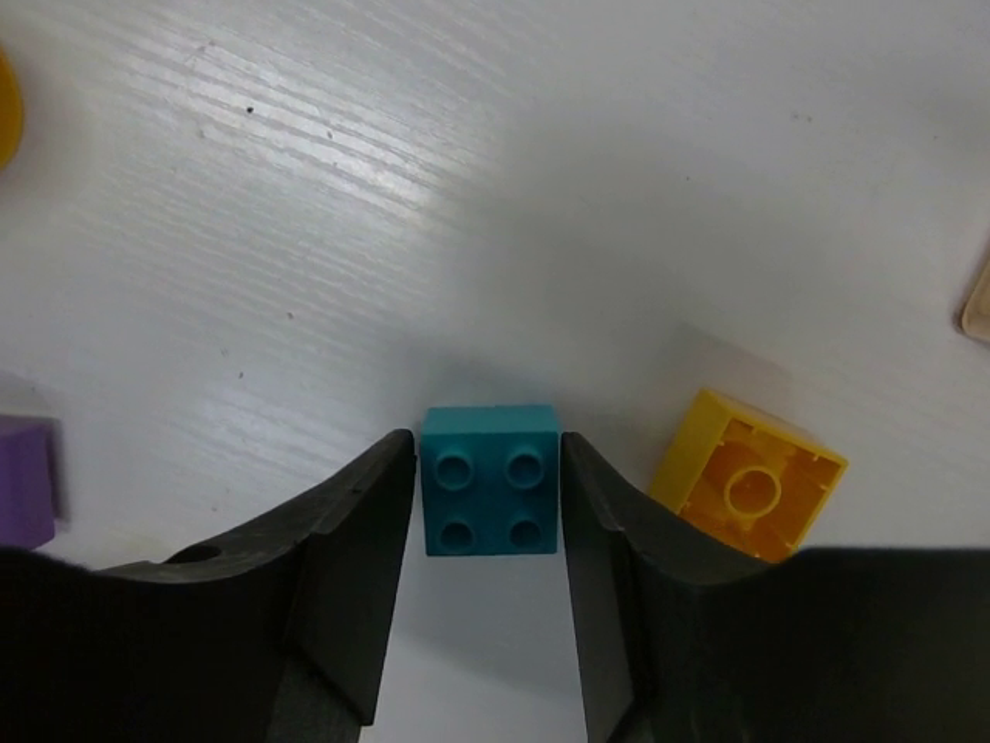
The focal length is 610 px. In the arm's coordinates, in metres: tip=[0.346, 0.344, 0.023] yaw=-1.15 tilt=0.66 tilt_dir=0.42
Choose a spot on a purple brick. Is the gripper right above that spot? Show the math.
Purple brick: pixel (25, 437)
Spot straight below the gripper: (485, 445)
Gap right in the picture ≈ -0.111 m
Gap up in the picture ≈ 0.002 m
Picture right, in the arm's axes = (cos(yaw), sin(yaw)) = (cos(-1.15), sin(-1.15)) = (0.408, -0.913)
Picture up, in the arm's axes = (-sin(yaw), cos(yaw)) = (0.913, 0.408)
Move = gap right × picture right + gap up × picture up = -0.111 × (0.408, -0.913) + 0.002 × (0.913, 0.408) = (-0.043, 0.102) m
New position = tip + move = (0.346, 0.344) + (-0.043, 0.102) = (0.303, 0.446) m
Length of the move = √((-0.043)² + 0.102²) = 0.111 m
Lined up (within 0.02 m)? 0.111 ≥ 0.02, so no
